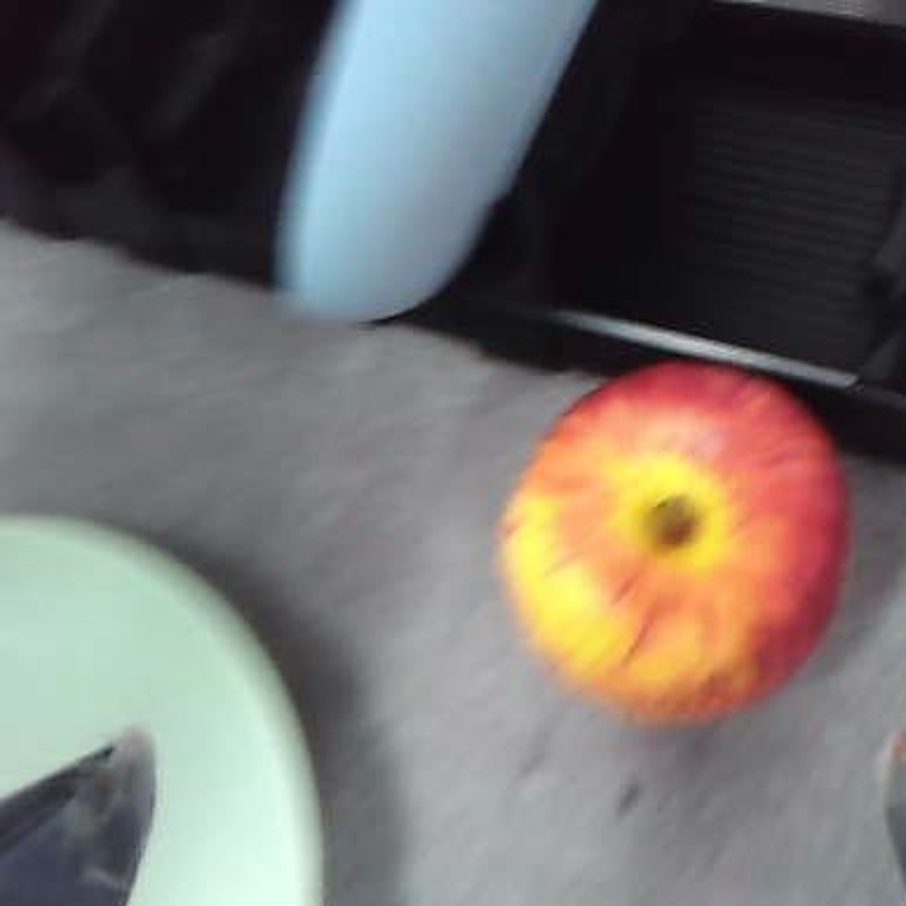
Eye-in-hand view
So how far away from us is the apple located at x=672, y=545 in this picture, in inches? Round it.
About 8 in
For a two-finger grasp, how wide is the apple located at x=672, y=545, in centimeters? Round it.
About 7 cm
